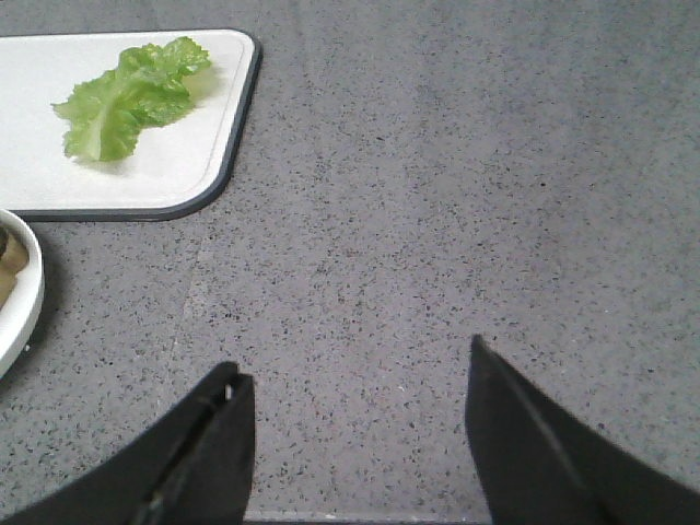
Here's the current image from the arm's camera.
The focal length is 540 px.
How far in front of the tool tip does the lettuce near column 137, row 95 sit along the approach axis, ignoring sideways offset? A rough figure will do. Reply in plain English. Along the gripper's pointing direction, the lettuce near column 137, row 95 lies ahead of the fingertips by 0.36 meters.
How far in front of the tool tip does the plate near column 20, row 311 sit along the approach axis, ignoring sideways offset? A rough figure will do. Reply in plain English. Along the gripper's pointing direction, the plate near column 20, row 311 lies ahead of the fingertips by 0.19 meters.
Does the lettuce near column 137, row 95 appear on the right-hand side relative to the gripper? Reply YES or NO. NO
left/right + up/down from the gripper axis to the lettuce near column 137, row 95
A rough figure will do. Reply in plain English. To center the lettuce near column 137, row 95 on the tool axis, the gripper moves 0.18 meters to the left and 0.03 meters up.
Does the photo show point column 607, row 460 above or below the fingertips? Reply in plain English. Point column 607, row 460 appears below the fingertips in the photo.
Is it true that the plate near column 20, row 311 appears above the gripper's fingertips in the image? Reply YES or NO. YES.
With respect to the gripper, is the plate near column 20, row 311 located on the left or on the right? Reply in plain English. To center on the plate near column 20, row 311, the arm must translate left.
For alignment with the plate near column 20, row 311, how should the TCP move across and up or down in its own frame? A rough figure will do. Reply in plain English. To center the plate near column 20, row 311 on the tool axis, the gripper moves 0.20 meters to the left and 0.08 meters down.
